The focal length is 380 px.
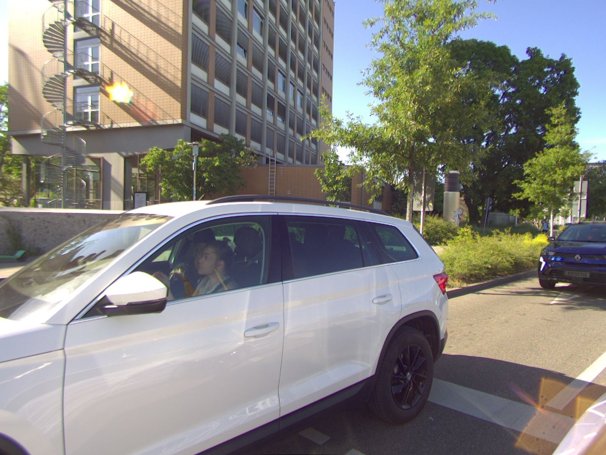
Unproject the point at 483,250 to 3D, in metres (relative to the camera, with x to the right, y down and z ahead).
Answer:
(5.24, 0.63, 11.02)

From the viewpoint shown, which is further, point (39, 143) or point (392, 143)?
point (39, 143)

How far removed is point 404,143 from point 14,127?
36.6 m

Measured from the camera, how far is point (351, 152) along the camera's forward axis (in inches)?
380

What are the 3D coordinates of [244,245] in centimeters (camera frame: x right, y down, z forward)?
(-38, 11, 243)

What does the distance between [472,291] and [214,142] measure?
20761mm

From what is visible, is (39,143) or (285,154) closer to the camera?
(39,143)

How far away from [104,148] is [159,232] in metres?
31.6

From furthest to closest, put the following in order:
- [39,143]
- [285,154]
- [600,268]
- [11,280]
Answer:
[285,154]
[39,143]
[600,268]
[11,280]

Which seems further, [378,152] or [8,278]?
[378,152]

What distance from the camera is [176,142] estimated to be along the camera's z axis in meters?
27.1

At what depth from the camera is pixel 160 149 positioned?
24.2 metres

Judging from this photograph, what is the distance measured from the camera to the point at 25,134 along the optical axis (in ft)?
104

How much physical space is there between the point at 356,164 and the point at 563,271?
16.9 ft

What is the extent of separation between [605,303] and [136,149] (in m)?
28.8

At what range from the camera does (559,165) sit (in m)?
16.1

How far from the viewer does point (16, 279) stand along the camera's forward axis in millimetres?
2510

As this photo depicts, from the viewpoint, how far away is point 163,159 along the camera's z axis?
23.8 meters

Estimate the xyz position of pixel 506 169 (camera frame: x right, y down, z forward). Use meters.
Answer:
(17.90, -4.93, 33.19)

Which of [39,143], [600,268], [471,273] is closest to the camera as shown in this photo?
[600,268]

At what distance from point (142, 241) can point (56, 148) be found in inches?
1397

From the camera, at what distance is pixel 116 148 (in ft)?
94.5

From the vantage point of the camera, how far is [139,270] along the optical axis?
320 centimetres
